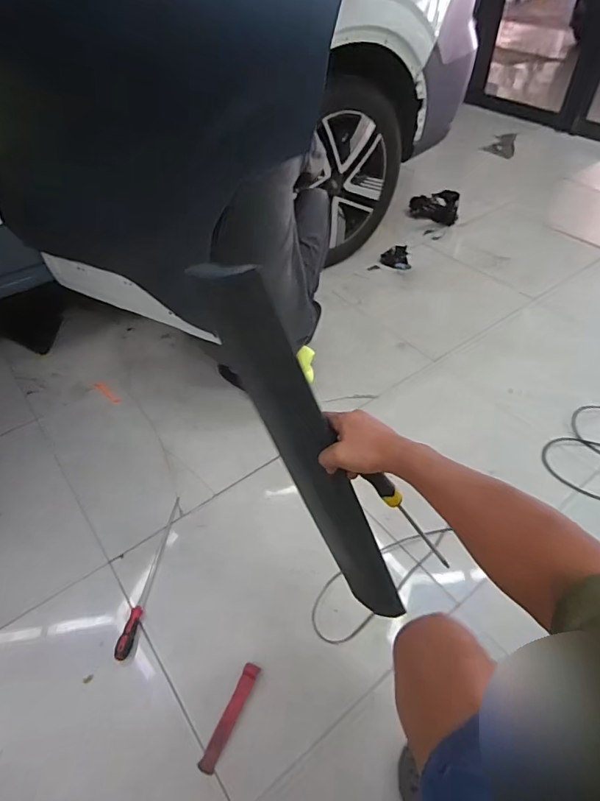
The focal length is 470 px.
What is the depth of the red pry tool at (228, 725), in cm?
94.8
